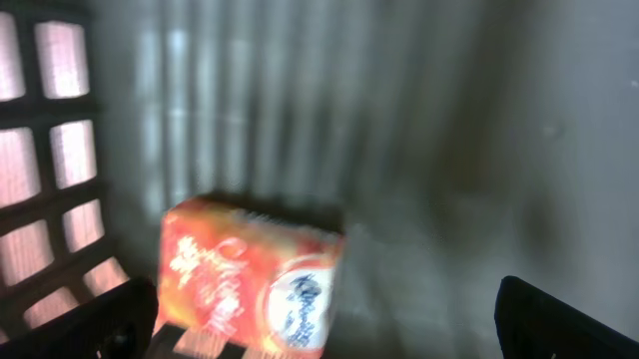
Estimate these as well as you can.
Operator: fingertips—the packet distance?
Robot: 41 mm.
